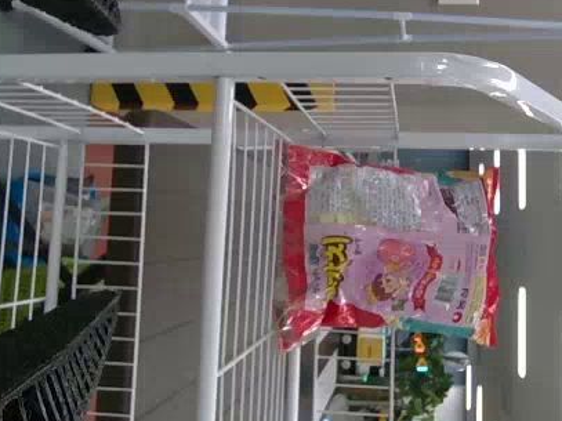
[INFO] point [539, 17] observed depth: 1.46 m
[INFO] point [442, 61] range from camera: 0.28 m
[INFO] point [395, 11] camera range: 1.56 m
